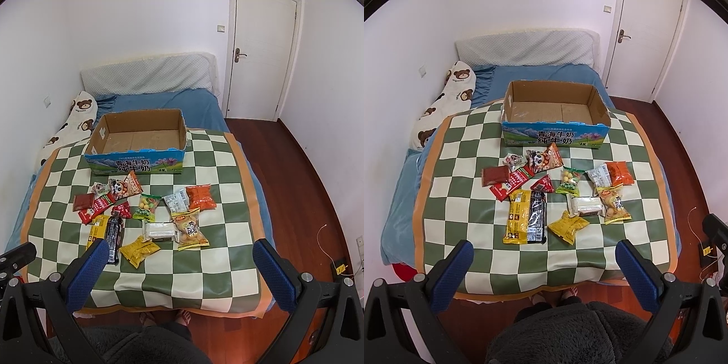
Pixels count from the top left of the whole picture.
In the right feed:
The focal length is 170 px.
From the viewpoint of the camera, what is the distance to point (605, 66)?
163.9 cm

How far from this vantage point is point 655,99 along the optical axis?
6.352 feet

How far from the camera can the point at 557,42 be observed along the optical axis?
53.02 inches

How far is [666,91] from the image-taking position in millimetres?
1658

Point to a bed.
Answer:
(537, 75)

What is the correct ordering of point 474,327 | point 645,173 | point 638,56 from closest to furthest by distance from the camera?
point 645,173
point 474,327
point 638,56

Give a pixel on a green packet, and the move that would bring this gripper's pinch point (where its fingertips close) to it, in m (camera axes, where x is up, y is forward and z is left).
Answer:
[569,181], offset (0.041, 0.390, -0.073)

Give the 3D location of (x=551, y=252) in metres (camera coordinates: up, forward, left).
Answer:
(-0.190, 0.441, -0.016)

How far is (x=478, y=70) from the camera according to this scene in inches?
57.75

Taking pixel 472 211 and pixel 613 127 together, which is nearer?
pixel 472 211

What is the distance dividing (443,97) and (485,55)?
0.74 m

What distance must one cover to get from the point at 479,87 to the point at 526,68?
521 mm

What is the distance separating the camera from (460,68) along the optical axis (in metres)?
1.24

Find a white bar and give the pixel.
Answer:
(586,206)

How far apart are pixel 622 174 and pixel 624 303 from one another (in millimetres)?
1030

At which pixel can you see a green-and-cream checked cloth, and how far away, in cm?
(458, 168), 51.1 cm

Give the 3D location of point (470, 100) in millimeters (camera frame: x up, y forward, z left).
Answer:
(691, 1230, 628)

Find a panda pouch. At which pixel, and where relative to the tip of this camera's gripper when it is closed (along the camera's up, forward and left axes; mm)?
(544,160), offset (109, 404, 4)

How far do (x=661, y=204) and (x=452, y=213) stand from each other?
0.68 m

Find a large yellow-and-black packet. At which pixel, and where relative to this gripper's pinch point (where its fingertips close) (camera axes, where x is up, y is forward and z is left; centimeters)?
[526,218], offset (-6.1, 33.8, 5.4)

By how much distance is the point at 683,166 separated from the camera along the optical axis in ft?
4.89

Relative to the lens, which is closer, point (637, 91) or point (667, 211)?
point (667, 211)

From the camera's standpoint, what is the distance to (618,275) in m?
0.41
